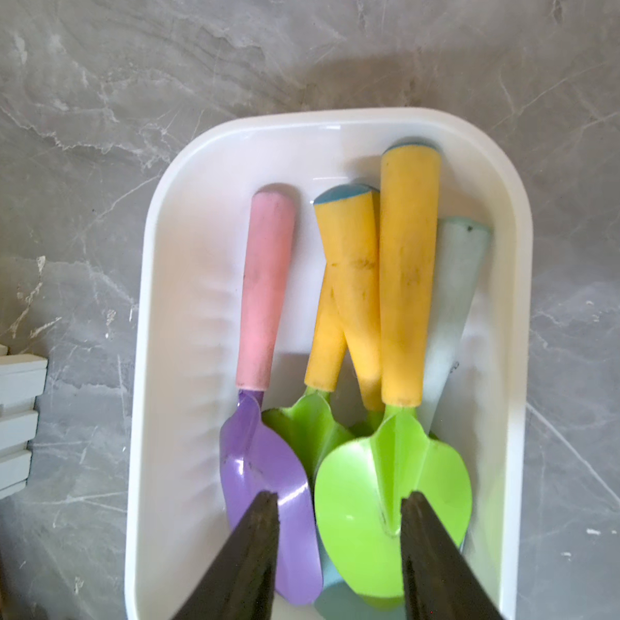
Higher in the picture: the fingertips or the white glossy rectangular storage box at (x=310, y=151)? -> the white glossy rectangular storage box at (x=310, y=151)
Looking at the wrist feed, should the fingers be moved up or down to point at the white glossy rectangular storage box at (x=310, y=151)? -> up
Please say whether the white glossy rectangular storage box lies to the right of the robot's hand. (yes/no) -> no
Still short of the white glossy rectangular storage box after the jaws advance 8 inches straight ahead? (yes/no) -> no
